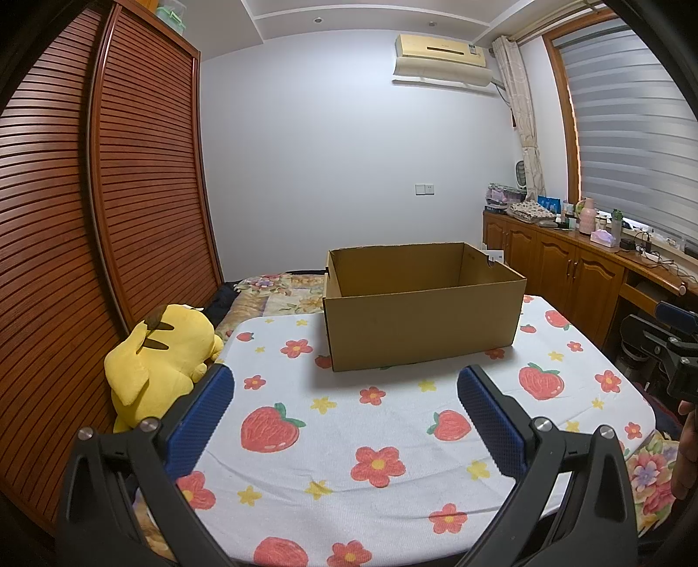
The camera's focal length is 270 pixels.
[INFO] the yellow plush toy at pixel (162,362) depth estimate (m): 0.54
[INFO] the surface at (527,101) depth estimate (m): 1.43
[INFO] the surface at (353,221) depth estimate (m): 2.21
